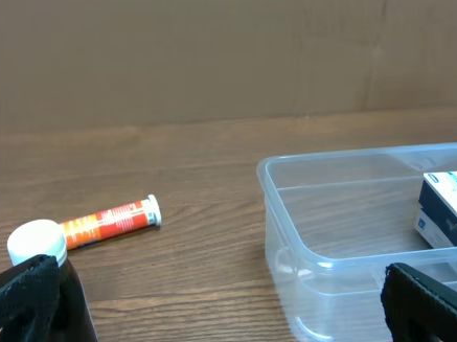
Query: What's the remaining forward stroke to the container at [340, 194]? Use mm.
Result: 213 millimetres
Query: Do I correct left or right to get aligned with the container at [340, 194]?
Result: right
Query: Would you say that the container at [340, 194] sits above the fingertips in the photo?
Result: yes
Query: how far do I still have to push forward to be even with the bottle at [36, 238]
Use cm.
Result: 8.4 centimetres
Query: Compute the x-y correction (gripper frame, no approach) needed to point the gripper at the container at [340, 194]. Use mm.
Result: right by 119 millimetres, down by 109 millimetres
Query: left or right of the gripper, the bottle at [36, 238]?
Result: left
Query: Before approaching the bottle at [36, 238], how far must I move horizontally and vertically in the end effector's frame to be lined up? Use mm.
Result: left by 106 millimetres, down by 58 millimetres
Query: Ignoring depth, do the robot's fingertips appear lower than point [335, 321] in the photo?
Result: no
